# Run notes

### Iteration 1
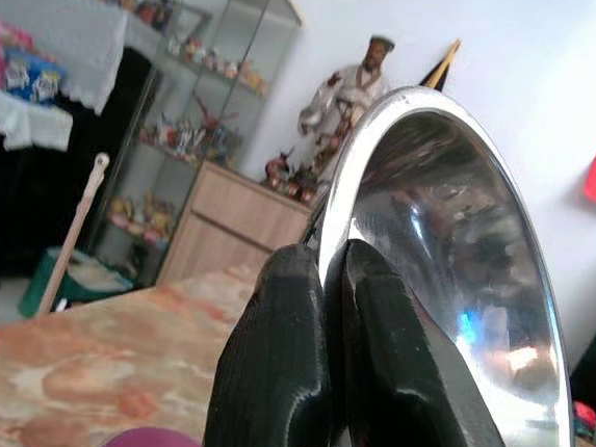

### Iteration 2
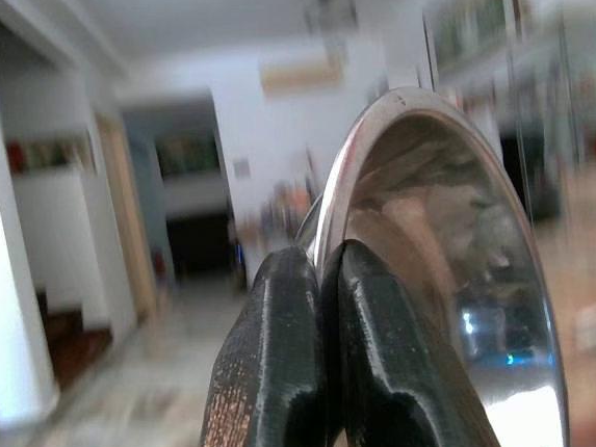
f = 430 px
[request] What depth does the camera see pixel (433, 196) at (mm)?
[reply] 171 mm
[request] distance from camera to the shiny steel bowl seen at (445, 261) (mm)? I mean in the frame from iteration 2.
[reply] 182 mm
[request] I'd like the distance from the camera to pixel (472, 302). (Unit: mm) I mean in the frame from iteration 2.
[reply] 183 mm
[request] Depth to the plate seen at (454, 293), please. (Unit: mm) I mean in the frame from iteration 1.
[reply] 193 mm
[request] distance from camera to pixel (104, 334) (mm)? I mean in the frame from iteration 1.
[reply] 483 mm
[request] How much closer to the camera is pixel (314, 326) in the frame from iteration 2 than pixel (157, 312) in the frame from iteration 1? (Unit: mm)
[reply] 524 mm
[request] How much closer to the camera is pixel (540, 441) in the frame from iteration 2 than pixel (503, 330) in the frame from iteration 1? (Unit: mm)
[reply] 26 mm
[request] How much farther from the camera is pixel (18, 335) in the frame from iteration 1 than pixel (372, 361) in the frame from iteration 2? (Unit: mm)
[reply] 359 mm
